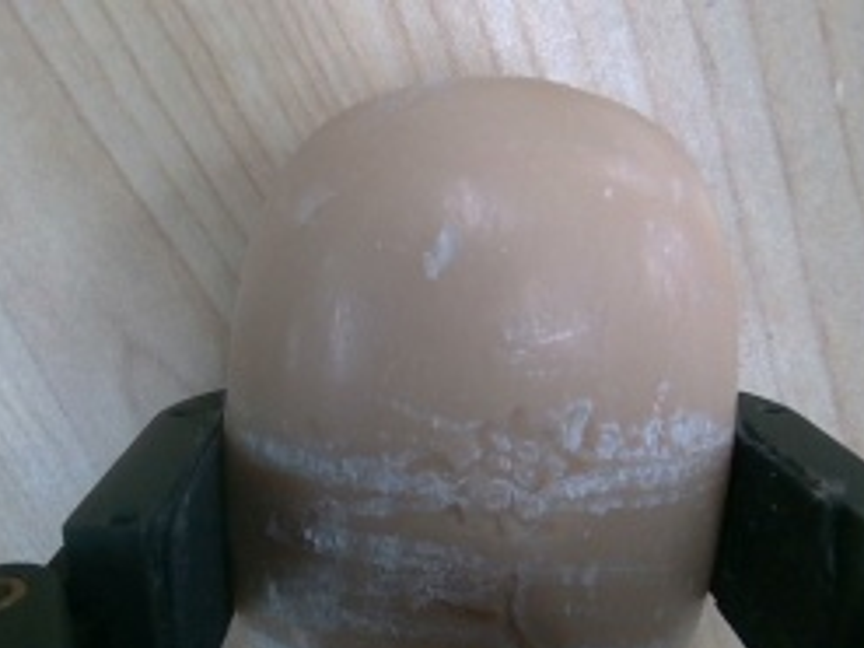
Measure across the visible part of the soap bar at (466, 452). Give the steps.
Actual span ~ 5.3 cm
Endpoints: (224, 439), (724, 466)
Apparent span = sqrt((724 - 224)**2 + (466 - 439)**2) = 501 px
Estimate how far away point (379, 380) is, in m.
0.07
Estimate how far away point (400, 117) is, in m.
0.07
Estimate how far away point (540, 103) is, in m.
0.07
